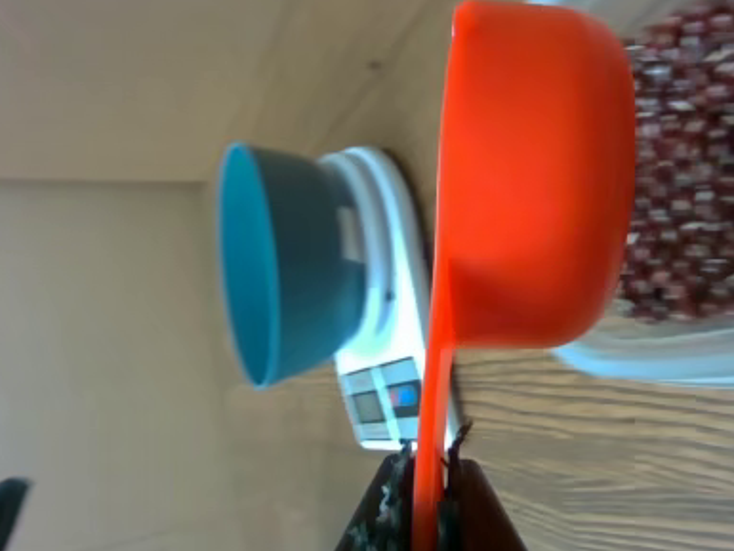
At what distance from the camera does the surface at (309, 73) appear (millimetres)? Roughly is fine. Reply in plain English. Close to 594 mm.
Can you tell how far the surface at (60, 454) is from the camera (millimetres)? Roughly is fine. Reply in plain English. It's about 1088 mm away.
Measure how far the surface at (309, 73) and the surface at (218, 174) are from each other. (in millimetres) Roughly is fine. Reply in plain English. The distance is about 510 mm.
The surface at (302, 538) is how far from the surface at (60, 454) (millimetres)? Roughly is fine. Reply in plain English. 538 mm
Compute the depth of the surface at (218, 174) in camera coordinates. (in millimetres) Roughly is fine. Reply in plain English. Its depth is about 1066 mm.
